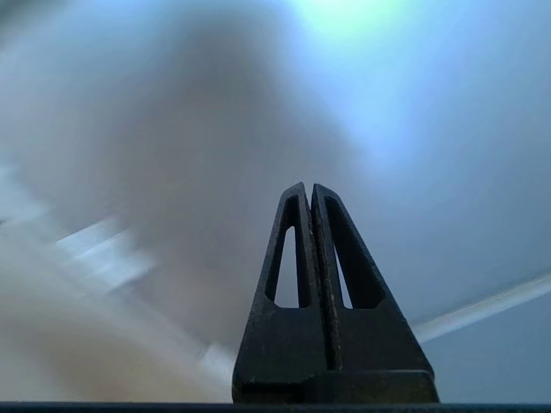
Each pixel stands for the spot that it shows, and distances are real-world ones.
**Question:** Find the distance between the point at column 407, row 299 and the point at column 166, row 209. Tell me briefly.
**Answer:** roughly 0.233 m

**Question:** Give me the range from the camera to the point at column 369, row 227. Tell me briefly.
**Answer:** Somewhere near 0.285 m.

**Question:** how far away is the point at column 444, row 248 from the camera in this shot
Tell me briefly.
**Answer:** Approximately 0.307 m.

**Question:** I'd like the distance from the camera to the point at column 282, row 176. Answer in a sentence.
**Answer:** The point at column 282, row 176 sits about 0.249 m away.

